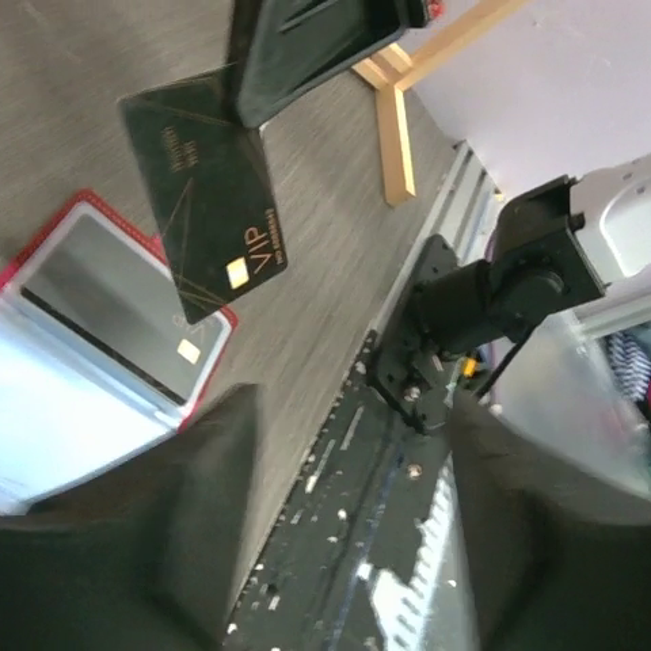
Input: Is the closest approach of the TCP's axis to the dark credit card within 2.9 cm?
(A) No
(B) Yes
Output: (A)
